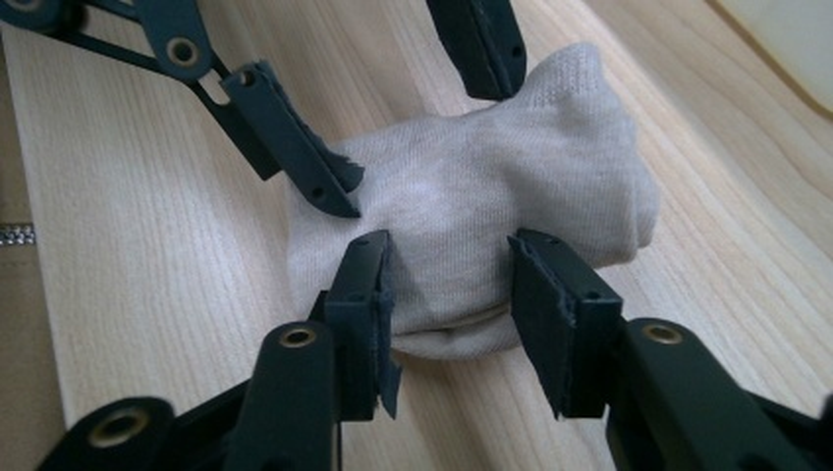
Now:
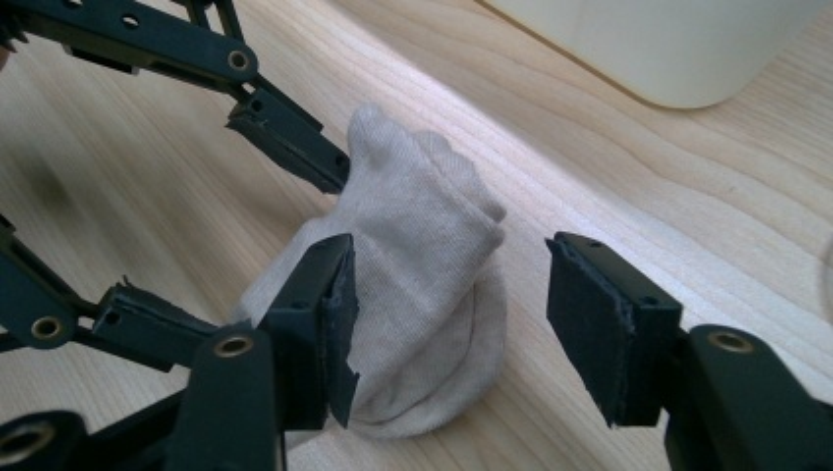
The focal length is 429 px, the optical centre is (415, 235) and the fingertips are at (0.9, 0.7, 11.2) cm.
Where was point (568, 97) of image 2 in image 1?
[730, 74]
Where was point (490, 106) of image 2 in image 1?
[642, 55]
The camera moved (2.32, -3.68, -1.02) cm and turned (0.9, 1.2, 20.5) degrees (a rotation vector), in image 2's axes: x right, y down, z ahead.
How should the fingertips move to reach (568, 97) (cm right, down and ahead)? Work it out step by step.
Same point in image 1: (730, 74)
Lens distortion: small
Without the rotation = (730, 74) rotated by (-0.9, -1.2, -20.5) degrees = (641, -13)
Parallax in y = -13 - 97 = -110 px
Pixels from centre = -13 - 235 = -248 px
Depth = (focal length · move down - pixels from centre · move ahead) / parallax = (429 · (-3.68) - (-248) · (-1.02)) / (-110) = (-1578.72 - 252.96) / (-110) = -1831.68 / (-110) = 16.7 cm
Right of the camera = (x - centre x) · depth / focal length = (568 - 415) · 16.7 / 429 = 6.0 cm
Down from the camera = (y - centre y) · depth / focal length = (97 - 235) · 16.7 / 429 = -5.4 cm
Offset = (right, down, depth) - fingertips = (6.0, -5.4, 16.7) - (0.9, 0.7, 11.2) = (5.1, -6.1, 5.5) cm
Between the fingers? no
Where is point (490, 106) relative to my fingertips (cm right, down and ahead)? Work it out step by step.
Same point in image 1: (642, 55)
Lens distortion: small
Without the rotation = (642, 55) rotated by (-0.9, -1.2, -20.5) degrees = (555, -1)
Parallax in y = -1 - 106 = -107 px
Pixels from centre = -1 - 235 = -236 px
Depth = (focal length · move down - pixels from centre · move ahead) / parallax = (429 · (-3.68) - (-236) · (-1.02)) / (-107) = (-1578.72 - 240.72) / (-107) = -1819.44 / (-107) = 17.0 cm
Right of the camera = (x - centre x) · depth / focal length = (490 - 415) · 17.0 / 429 = 3.0 cm
Down from the camera = (y - centre y) · depth / focal length = (106 - 235) · 17.0 / 429 = -5.1 cm
Offset = (right, down, depth) - fingertips = (3.0, -5.1, 17.0) - (0.9, 0.7, 11.2) = (2.1, -5.8, 5.8) cm
Between the fingers? no
